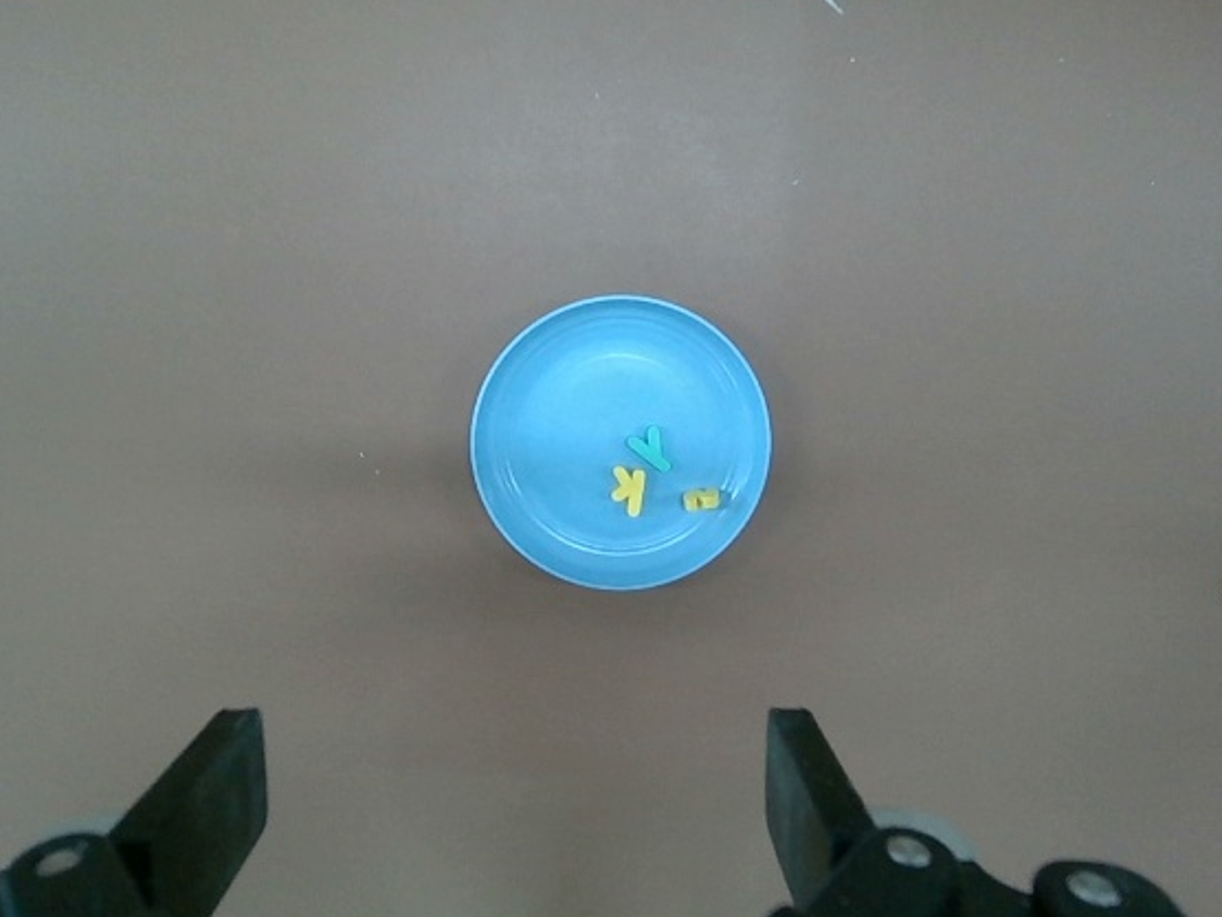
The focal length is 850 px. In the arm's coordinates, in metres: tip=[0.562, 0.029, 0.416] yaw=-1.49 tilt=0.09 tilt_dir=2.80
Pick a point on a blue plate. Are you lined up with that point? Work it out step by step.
Blue plate: pixel (561, 394)
Spot straight below the gripper: (578, 393)
Gap right in the image ≈ -0.011 m
Gap up in the image ≈ -0.001 m
Image right, in the arm's axes = (cos(yaw), sin(yaw)) = (cos(-1.49), sin(-1.49)) = (0.081, -0.997)
Image up, in the arm's axes = (-sin(yaw), cos(yaw)) = (0.997, 0.081)
Move = gap right * image right + gap up * image up = -0.011 * (0.081, -0.997) + (-0.001) * (0.997, 0.081) = (-0.002, 0.011) m
Goal = tip + move = (0.562, 0.029) + (-0.002, 0.011) = (0.560, 0.040) m
Distance to move = sqrt((-0.002)^2 + 0.011^2) = 0.011 m
Lined up (within 0.02 m)? 0.011 < 0.02, so yes
